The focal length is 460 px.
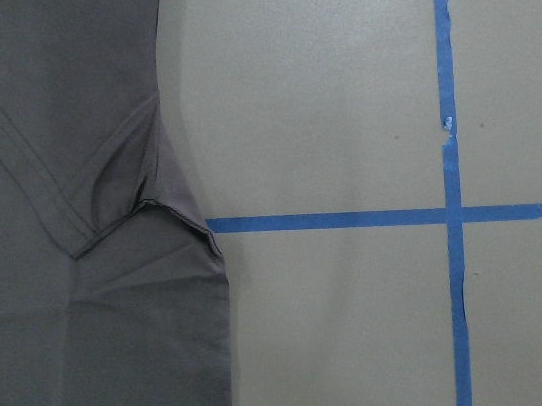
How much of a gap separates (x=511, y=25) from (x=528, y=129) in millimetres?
69

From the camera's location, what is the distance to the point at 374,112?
30.4 cm

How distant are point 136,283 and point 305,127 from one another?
5.95 inches

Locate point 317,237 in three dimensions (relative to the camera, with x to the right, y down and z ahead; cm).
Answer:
(3.0, 2.2, 30.4)

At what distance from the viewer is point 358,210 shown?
303mm

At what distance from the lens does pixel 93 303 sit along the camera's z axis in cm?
30.1

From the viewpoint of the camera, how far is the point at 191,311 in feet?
0.990

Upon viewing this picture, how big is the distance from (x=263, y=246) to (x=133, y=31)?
16.8 centimetres

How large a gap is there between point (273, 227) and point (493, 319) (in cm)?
15.1

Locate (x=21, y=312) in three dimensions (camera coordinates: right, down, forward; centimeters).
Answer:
(-16.4, 7.2, 30.0)

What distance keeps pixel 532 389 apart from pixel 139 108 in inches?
12.18

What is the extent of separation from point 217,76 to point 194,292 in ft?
0.471

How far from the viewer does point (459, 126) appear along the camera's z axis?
30.4cm

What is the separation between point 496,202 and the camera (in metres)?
0.303

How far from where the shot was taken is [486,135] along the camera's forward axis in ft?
0.995

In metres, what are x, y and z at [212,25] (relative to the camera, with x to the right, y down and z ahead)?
(-0.039, -0.119, 0.306)

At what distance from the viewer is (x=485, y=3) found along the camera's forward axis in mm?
304

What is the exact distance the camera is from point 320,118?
0.305 metres
